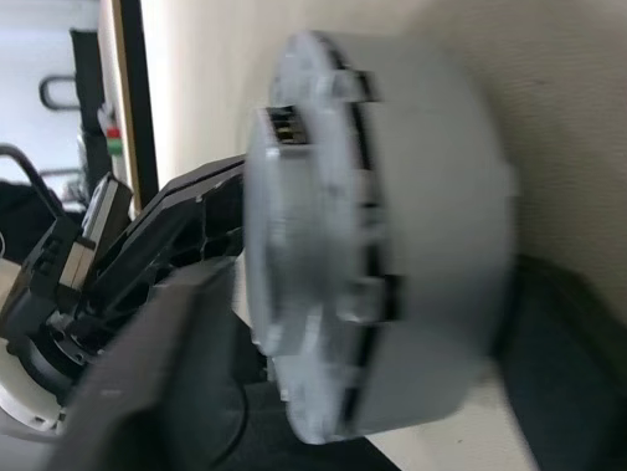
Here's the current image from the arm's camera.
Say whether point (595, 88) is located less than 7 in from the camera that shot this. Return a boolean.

True

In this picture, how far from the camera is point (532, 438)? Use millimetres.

Point (532, 438) sits about 81 mm away.

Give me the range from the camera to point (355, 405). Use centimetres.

Looks like 9.3 cm.

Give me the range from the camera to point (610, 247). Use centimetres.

I'd say 8.4 cm.

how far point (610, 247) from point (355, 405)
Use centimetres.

That's roughly 5.3 cm.

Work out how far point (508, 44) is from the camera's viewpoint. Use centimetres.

It's about 9.5 cm away.

